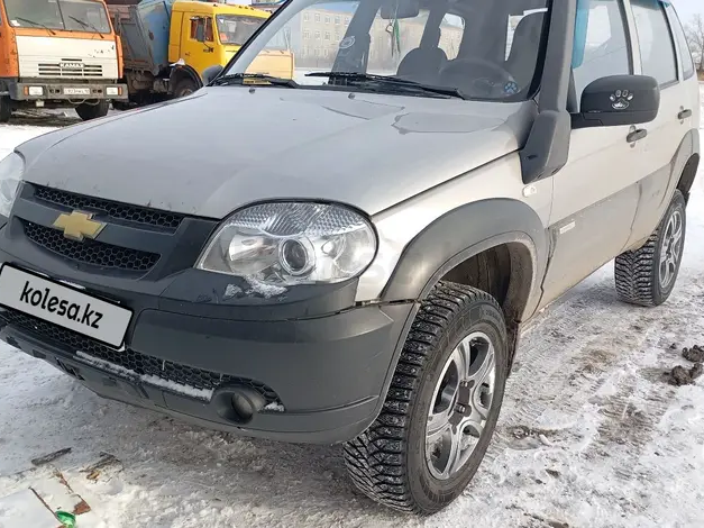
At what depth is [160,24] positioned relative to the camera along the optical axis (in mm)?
15512

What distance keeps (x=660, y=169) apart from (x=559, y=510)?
2.12 meters

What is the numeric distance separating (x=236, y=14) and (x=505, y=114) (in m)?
13.5

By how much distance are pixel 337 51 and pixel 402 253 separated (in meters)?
1.53

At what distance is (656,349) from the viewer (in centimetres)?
366

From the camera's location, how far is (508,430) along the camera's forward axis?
2.77 meters

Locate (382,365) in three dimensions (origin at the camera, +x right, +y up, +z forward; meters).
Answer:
(0.08, -0.27, 1.84)

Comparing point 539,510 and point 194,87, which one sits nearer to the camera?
point 539,510

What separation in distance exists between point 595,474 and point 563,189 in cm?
106

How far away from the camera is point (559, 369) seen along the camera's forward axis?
3.39 meters

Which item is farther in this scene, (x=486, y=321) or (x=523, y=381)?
(x=523, y=381)

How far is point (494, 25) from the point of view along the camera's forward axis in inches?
108

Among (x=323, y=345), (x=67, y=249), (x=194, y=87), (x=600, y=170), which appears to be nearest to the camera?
(x=323, y=345)

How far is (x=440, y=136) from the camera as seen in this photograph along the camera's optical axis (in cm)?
222

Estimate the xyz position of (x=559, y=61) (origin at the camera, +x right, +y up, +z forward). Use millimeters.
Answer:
(771, 752, 2543)

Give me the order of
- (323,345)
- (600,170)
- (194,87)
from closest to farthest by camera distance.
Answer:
(323,345) → (600,170) → (194,87)

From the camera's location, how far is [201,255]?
6.03 feet

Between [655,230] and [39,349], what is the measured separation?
11.1ft

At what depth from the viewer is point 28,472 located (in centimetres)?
232

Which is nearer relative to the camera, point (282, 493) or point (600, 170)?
point (282, 493)

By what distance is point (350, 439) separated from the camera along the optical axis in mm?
1956

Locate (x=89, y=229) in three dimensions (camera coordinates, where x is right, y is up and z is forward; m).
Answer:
(-0.75, 0.10, 1.98)

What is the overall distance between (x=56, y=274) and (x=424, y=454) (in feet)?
3.98
